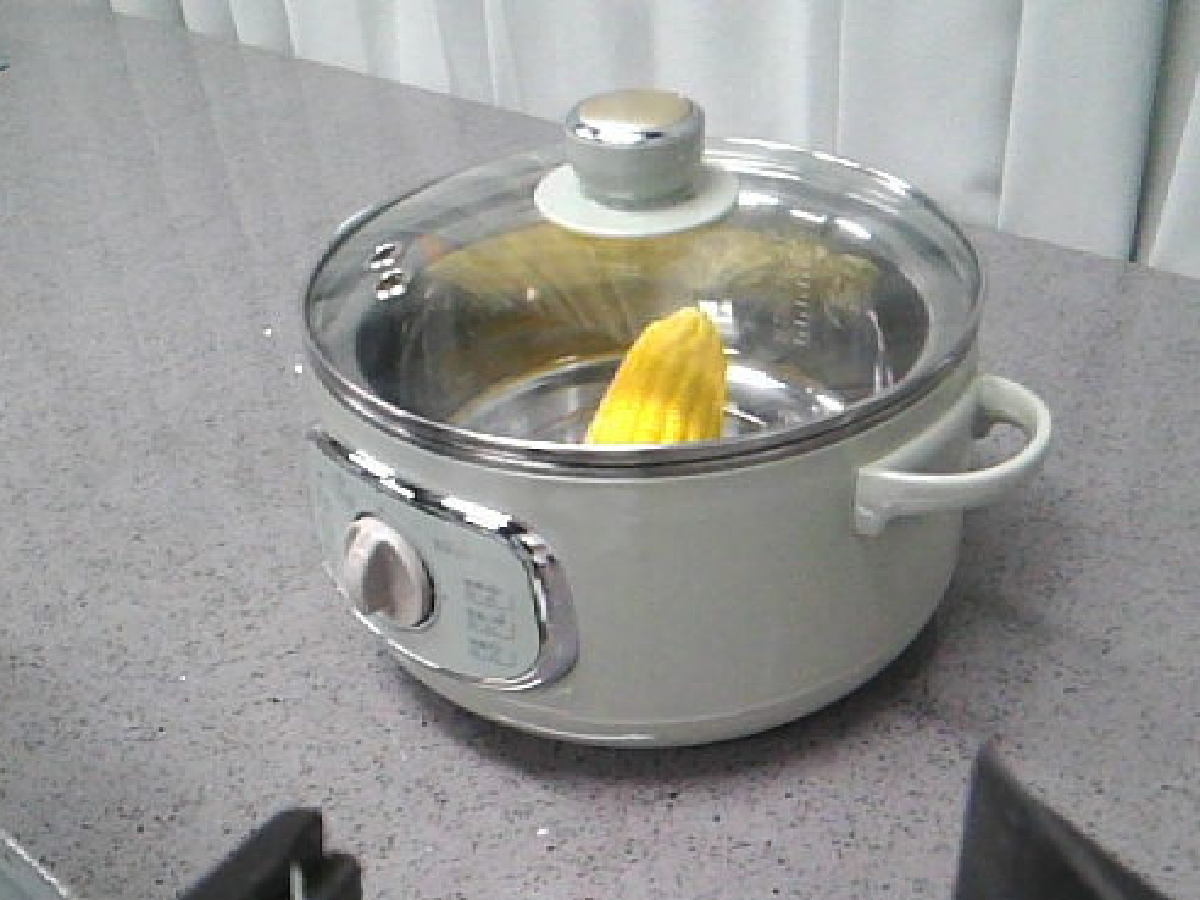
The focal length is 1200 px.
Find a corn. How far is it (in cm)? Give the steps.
Location: (664, 396)
Endpoints: (615, 375), (725, 375)
Apparent size = 725 − 615 = 110 px
True size ≈ 4.4 cm
Depth = focal length × true size / apparent size = 1200 × 4.4 / 110 = 48.0 cm
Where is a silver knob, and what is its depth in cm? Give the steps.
Location: (630, 140)
Endpoints: (567, 148), (701, 148)
Apparent size = 701 − 567 = 134 px
True size ≈ 4.4 cm
Depth = focal length × true size / apparent size = 1200 × 4.4 / 134 = 39.4 cm
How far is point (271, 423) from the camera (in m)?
0.622
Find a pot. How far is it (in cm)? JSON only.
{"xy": [642, 596], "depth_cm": 36.4}
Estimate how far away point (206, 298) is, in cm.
73.7
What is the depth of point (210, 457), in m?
0.600
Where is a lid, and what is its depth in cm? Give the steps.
Location: (620, 232)
Endpoints: (310, 281), (981, 281)
Apparent size = 981 − 310 = 671 px
True size ≈ 23.7 cm
Depth = focal length × true size / apparent size = 1200 × 23.7 / 671 = 42.4 cm
